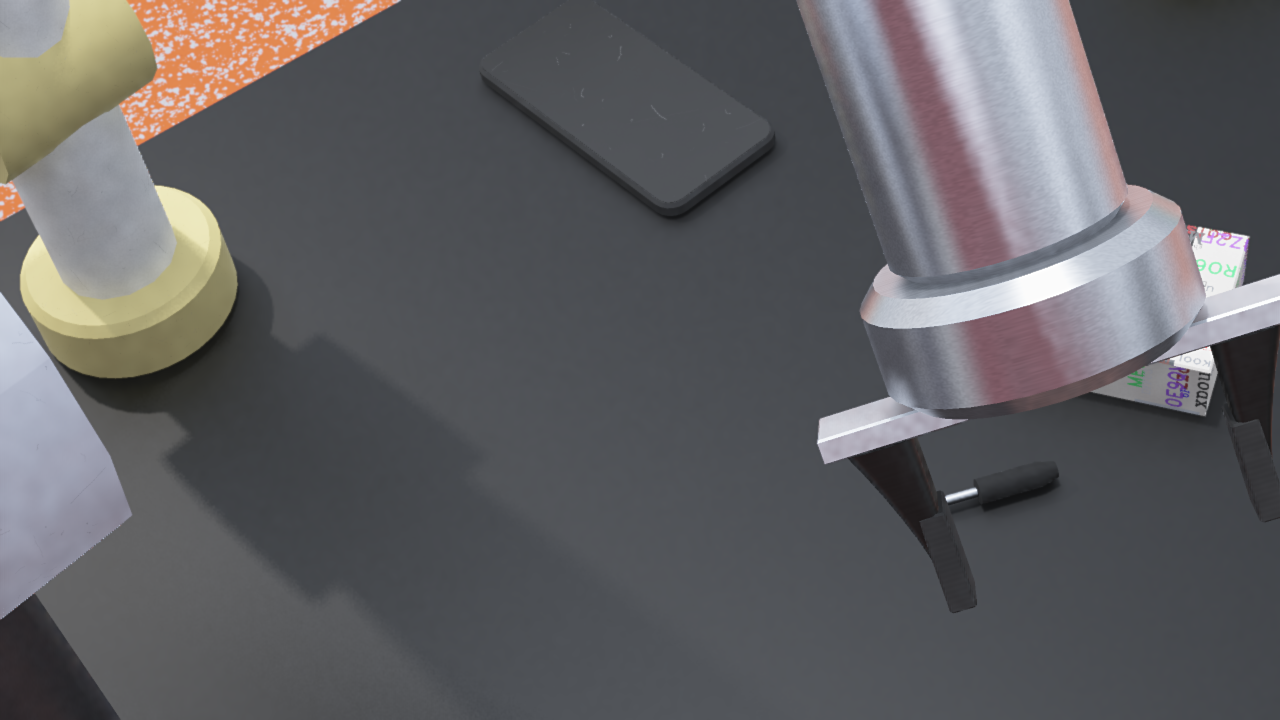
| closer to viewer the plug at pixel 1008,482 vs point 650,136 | The plug at pixel 1008,482. |
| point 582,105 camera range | 1012 millimetres. |
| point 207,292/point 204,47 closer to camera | Point 207,292. |
